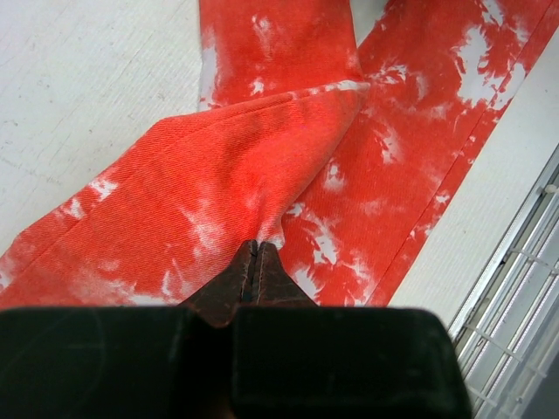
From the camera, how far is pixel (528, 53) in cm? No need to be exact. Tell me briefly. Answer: About 34 cm from the camera.
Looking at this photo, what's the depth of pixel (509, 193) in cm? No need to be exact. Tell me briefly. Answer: 34 cm from the camera.
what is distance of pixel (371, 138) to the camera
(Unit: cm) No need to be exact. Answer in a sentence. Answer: It's roughly 32 cm from the lens.
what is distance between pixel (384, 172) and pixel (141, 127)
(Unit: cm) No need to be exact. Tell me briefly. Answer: Close to 23 cm.
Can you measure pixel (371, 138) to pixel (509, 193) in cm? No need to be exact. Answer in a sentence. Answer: It's about 16 cm.
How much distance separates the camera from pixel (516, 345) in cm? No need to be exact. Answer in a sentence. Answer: Pixel (516, 345) sits about 34 cm away.
